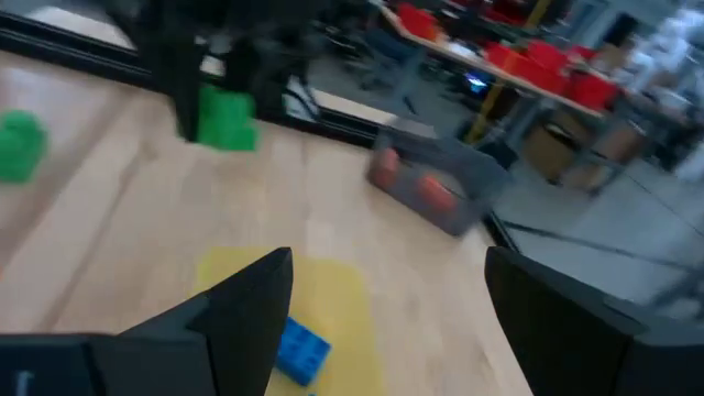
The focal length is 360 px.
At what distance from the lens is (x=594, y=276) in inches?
90.23

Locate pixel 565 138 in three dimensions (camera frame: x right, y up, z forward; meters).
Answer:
(1.988, 0.582, 3.307)

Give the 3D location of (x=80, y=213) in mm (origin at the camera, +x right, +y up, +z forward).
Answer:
(-240, -12, 310)

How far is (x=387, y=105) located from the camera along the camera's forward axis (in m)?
2.91

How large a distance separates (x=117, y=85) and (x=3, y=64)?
0.365 feet

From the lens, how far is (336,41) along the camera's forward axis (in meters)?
3.30

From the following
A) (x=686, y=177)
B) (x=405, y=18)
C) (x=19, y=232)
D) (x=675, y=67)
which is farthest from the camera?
(x=686, y=177)

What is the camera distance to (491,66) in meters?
2.30

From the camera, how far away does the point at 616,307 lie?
6.7 cm

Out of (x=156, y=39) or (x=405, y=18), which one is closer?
(x=156, y=39)

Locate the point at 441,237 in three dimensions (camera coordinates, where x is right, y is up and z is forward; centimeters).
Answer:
(12.2, -5.1, 49.5)

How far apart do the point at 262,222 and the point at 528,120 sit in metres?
3.01

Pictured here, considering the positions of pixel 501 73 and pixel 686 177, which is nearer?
pixel 501 73

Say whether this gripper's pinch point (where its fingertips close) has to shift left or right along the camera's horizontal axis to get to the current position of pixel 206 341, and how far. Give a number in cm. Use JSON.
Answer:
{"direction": "left", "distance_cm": 3.4}

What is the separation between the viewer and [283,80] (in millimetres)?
535

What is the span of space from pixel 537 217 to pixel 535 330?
2.86 metres

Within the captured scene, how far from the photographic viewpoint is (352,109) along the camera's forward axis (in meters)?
0.69

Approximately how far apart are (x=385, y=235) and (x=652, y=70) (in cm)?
324.3

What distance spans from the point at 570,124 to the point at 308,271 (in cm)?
366.9

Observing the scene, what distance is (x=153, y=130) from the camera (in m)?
0.43

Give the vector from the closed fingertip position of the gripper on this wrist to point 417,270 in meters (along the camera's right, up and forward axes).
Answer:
(0.066, -0.065, 0.316)

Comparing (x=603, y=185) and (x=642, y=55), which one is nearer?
(x=642, y=55)

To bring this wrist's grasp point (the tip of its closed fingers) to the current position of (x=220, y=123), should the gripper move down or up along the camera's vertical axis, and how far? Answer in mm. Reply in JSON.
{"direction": "up", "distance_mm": 72}

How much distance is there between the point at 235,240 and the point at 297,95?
318mm

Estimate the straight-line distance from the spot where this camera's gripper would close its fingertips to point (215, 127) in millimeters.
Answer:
188

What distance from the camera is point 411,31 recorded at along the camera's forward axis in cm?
216.2

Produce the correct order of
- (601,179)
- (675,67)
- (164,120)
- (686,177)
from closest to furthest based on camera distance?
1. (164,120)
2. (675,67)
3. (601,179)
4. (686,177)
